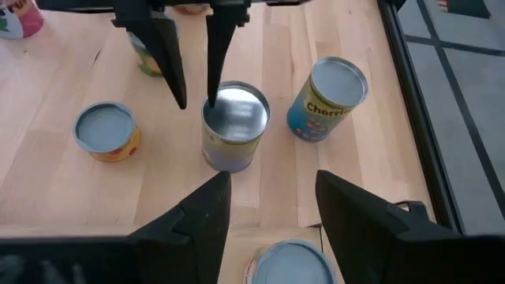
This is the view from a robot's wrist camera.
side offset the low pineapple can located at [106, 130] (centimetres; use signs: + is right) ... -17.6
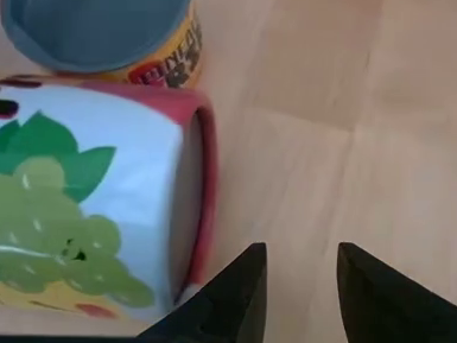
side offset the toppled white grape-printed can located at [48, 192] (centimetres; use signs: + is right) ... -5.4
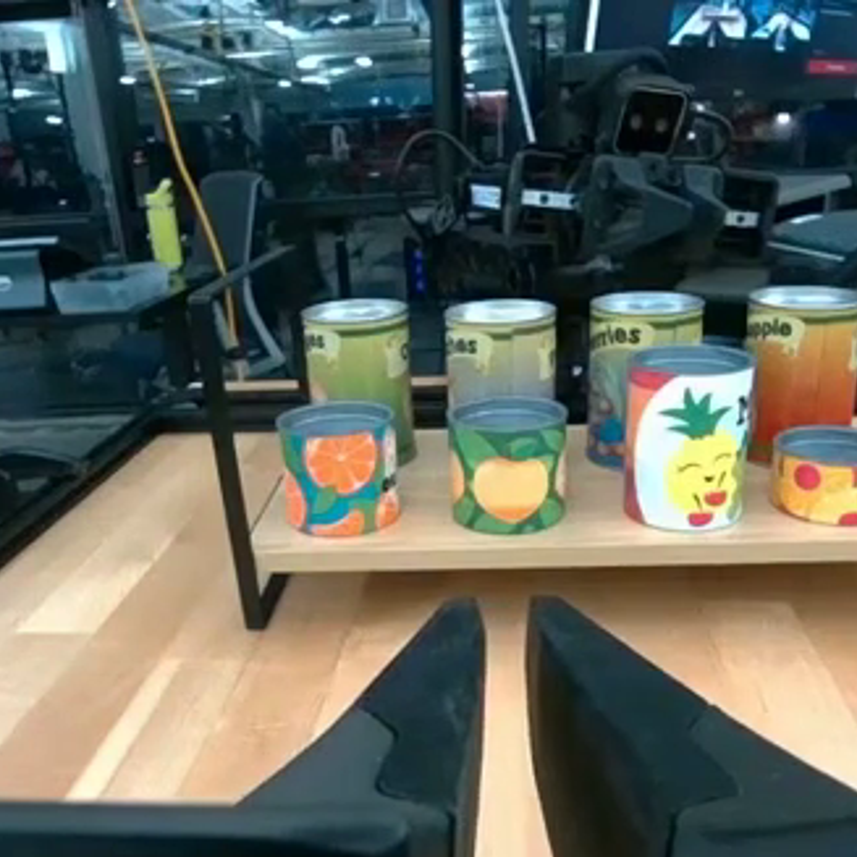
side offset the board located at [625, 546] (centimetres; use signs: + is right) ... 9.5
